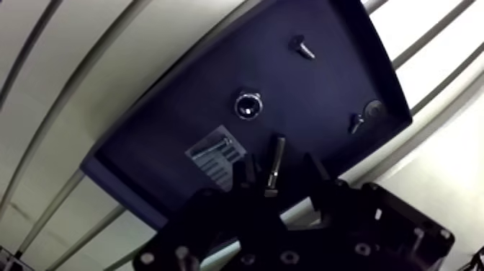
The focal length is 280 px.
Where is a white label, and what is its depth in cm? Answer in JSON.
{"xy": [212, 153], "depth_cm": 20.1}
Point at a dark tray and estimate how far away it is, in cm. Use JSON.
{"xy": [328, 75], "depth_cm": 17.6}
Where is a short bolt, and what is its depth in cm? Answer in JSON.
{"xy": [302, 47], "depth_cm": 16.1}
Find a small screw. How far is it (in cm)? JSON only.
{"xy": [355, 124], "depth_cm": 19.1}
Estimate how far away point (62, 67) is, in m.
0.169
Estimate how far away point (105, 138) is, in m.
0.170
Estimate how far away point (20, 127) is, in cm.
18.8
